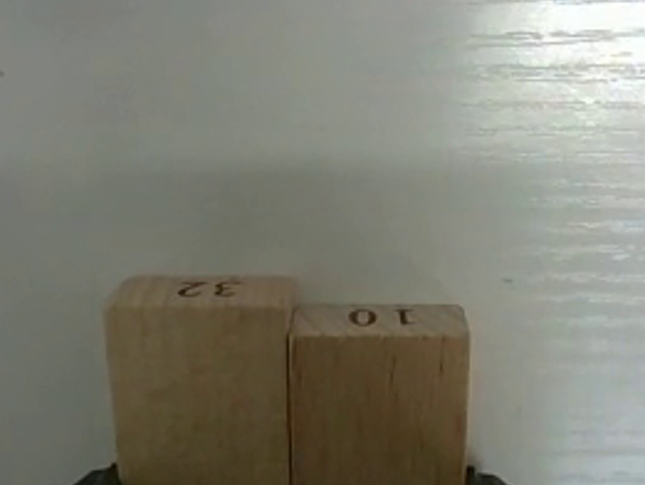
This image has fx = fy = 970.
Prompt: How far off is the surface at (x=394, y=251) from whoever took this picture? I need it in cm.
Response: 14.0

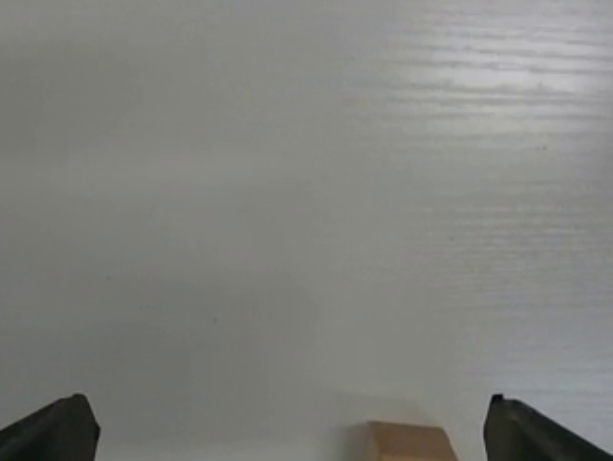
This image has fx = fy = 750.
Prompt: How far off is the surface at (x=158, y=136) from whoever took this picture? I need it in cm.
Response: 25.9

